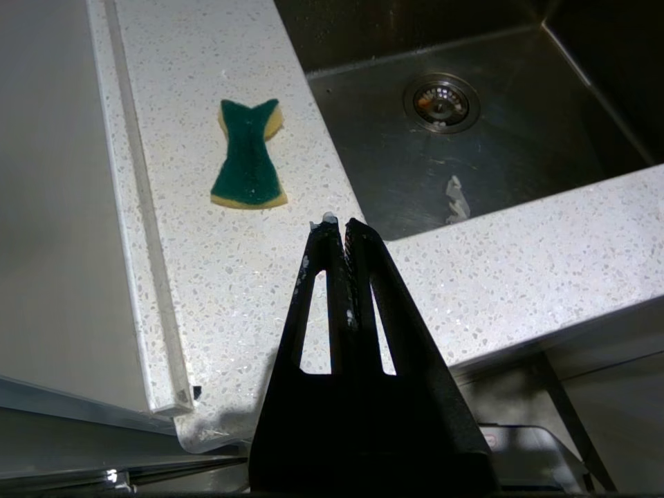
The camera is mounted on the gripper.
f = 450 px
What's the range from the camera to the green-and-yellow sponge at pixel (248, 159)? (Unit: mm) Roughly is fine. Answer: Maybe 324 millimeters.
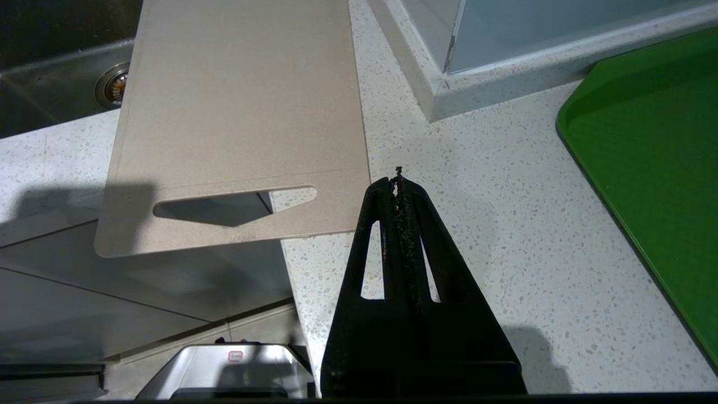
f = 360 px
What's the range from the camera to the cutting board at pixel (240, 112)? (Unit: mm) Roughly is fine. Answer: Maybe 384 millimeters.
